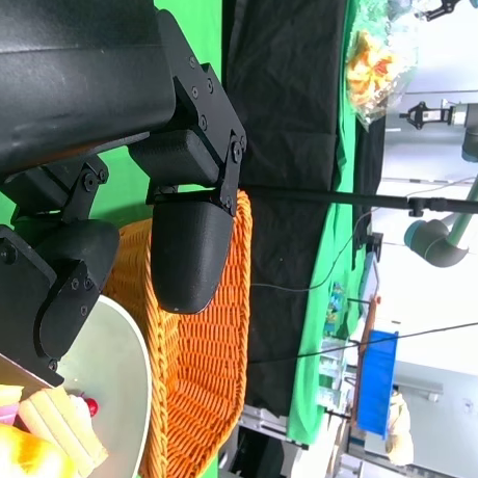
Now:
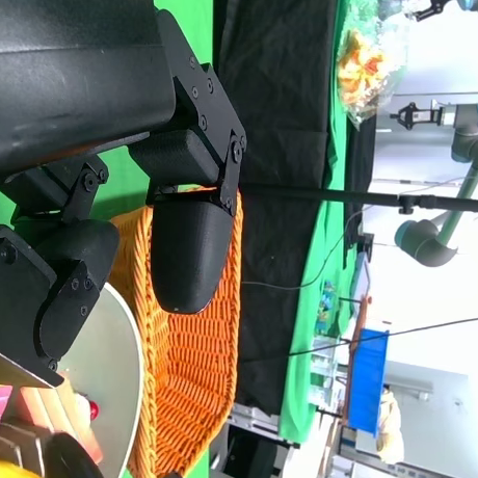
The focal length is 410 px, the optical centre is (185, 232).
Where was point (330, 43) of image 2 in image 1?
[339, 44]
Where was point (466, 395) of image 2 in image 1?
[476, 396]
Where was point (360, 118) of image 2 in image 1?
[369, 120]
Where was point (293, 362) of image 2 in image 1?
[302, 363]
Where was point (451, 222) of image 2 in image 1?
[461, 224]
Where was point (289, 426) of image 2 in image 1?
[297, 427]
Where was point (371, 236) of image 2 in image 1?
[380, 235]
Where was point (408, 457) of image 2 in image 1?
[418, 459]
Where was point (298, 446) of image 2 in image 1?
[307, 447]
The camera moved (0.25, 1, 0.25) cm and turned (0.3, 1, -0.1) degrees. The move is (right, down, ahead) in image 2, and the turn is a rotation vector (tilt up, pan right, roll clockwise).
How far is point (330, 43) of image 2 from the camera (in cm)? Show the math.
In image 1: (339, 44)
Lens distortion: small
Without the rotation = (339, 44) rotated by (-0.3, -1, 0.1) degrees = (331, 48)
Parallax in y = 48 - 43 = 5 px, too small to triangulate
Estimated depth ≈ 78.0 cm
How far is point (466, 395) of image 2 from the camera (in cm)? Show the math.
In image 1: (476, 396)
Lens distortion: too large to triangulate
Estimated depth ≈ 139.5 cm
